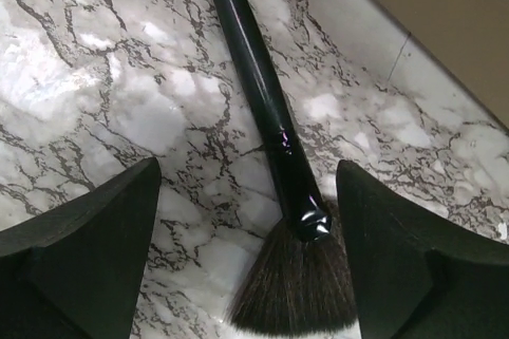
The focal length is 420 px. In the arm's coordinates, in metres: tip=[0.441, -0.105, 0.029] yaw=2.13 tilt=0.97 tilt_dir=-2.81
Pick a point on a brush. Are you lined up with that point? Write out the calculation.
Brush: at (296, 294)
Spot straight below the gripper: (236, 166)
Offset right in the image ≈ 0.021 m
Offset up in the image ≈ -0.049 m
Image right, in the arm's axes = (cos(yaw), sin(yaw)) = (cos(2.13), sin(2.13)) = (-0.531, 0.848)
Image up, in the arm's axes = (-sin(yaw), cos(yaw)) = (-0.848, -0.531)
Move = offset right * image right + offset up * image up = 0.021 * (-0.531, 0.848) + (-0.049) * (-0.848, -0.531) = (0.030, 0.044) m
New position = tip + move = (0.441, -0.105) + (0.030, 0.044) = (0.471, -0.061) m
Distance to move = sqrt(0.030^2 + 0.044^2) = 0.053 m
Lined up (within 0.02 m)? 0.053 >= 0.02, so no
